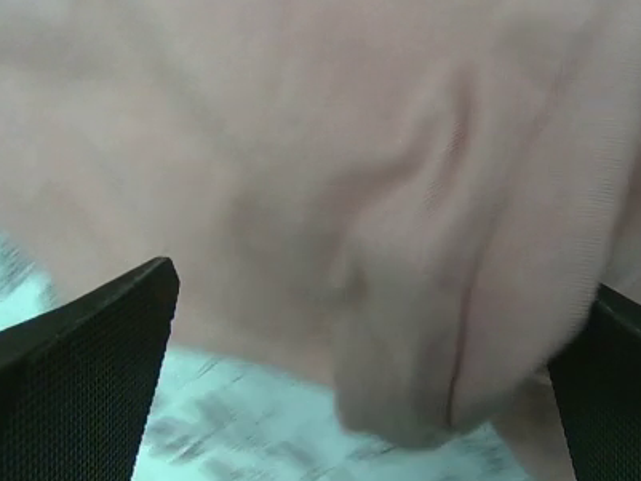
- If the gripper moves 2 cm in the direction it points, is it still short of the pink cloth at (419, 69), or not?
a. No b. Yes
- b.
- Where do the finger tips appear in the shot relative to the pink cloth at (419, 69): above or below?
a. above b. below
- b.
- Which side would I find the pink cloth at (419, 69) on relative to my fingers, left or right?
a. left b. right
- b.
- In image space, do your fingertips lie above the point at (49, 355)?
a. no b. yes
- b.
